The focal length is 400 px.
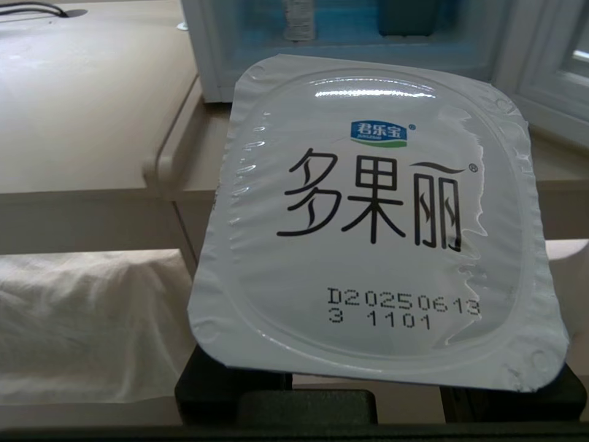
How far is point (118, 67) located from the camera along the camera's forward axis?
2.103 feet

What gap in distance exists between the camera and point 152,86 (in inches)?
23.00

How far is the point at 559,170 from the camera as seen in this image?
0.39 meters

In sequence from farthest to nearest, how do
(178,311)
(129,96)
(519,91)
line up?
1. (178,311)
2. (129,96)
3. (519,91)

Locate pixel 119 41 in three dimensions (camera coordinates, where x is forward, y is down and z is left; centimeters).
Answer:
(72.7, -31.7, 30.8)

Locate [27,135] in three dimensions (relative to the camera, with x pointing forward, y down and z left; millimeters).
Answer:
(502, -102, 320)

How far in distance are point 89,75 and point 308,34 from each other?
34.3 cm

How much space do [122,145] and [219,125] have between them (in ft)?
0.37

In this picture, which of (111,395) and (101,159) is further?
(111,395)

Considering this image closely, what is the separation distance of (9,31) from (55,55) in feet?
0.66

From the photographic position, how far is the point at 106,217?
447 millimetres

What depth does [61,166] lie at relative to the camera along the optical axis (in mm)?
450

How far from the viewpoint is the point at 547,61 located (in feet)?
1.26

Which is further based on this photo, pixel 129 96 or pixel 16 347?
pixel 16 347

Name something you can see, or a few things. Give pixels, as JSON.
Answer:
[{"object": "cup", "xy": [378, 221]}]

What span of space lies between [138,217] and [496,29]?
0.45m

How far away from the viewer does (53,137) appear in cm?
49.5

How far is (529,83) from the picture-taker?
40.4cm
